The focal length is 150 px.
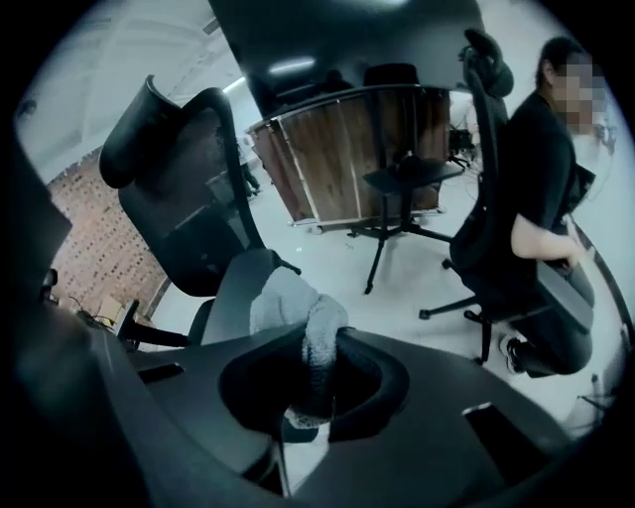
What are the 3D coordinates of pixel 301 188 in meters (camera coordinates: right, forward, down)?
(-0.142, 1.151, -0.526)

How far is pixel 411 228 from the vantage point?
1033mm

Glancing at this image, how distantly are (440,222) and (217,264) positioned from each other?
5.136ft

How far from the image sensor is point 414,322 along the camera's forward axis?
0.713m

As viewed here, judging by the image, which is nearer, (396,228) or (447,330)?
(447,330)

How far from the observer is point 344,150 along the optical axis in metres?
0.819

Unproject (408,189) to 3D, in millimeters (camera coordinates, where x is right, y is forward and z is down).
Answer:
(379, 549, -270)

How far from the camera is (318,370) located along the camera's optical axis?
0.085 m

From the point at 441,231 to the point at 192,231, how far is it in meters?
1.533

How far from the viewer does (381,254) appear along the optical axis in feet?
3.585

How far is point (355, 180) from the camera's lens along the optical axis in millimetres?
951

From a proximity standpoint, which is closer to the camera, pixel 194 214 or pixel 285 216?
pixel 194 214

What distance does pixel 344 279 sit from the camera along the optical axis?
1.062 metres

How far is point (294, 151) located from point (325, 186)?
330mm

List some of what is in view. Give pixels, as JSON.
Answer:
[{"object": "grey cloth", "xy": [282, 297]}]

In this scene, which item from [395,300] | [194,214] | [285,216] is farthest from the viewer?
[285,216]

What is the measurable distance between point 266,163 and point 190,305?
6.059ft

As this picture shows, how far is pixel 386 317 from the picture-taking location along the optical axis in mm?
795
